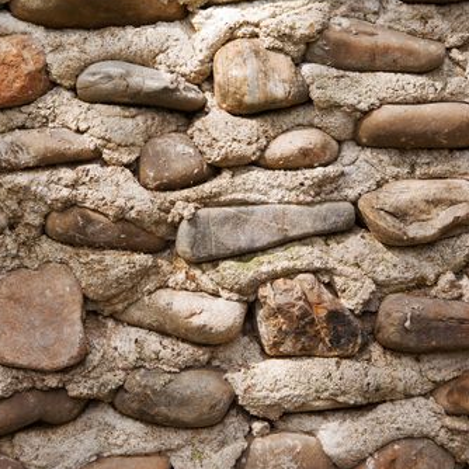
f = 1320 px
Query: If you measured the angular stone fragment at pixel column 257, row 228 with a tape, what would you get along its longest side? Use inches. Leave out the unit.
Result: 7.2
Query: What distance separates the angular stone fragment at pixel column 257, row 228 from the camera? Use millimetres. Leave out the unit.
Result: 1327
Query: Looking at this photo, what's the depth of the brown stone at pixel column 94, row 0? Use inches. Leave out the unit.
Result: 53.9
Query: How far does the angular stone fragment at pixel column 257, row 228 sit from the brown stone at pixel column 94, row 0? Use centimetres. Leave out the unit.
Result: 28.8
